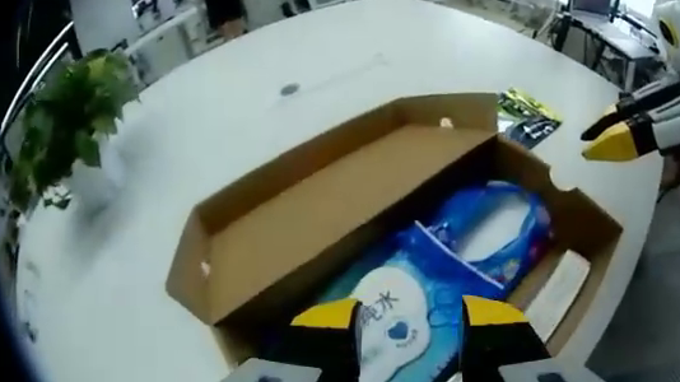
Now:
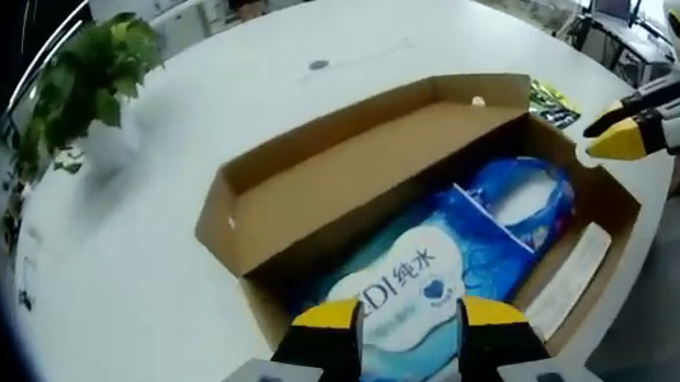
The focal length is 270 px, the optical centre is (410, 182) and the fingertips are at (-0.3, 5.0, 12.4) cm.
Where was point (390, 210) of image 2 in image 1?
[347, 255]
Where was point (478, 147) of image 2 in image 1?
[446, 175]
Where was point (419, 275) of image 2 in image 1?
[383, 318]
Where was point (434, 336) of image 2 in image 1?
[402, 375]
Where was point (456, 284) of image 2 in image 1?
[421, 325]
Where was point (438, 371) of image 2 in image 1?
out of view
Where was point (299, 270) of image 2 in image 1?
[268, 316]
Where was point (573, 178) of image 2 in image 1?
[548, 203]
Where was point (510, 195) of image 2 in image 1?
[479, 226]
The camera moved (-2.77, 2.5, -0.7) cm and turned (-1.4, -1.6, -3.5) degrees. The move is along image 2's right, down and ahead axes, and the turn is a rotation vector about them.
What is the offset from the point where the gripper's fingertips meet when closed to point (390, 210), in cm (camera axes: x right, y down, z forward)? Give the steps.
In image 1: (347, 255)
Lens distortion: too large to triangulate
Depth by eye ≈ 20.2 cm
Right of the camera = (x - centre x) * depth / focal length = (390 - 410) * 20.2 / 270 = -1.5 cm
Down from the camera = (y - centre y) * depth / focal length = (210 - 182) * 20.2 / 270 = 2.1 cm
Offset = (right, down, depth) - fingertips = (-1.5, 2.1, 20.2) - (-0.3, 5.0, 12.4) = (-1.2, -2.9, 7.8) cm
Would closing now pinch that exact spot? no
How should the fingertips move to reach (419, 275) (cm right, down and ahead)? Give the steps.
In image 1: (383, 318)
Lens distortion: too large to triangulate
Depth by eye ≈ 19.0 cm
Right of the camera ≈ 0.7 cm
Down from the camera ≈ 6.9 cm
Offset = (right, down, depth) - fingertips = (0.7, 6.9, 19.0) - (-0.3, 5.0, 12.4) = (1.0, 1.9, 6.6) cm
Would closing now pinch that exact spot? no
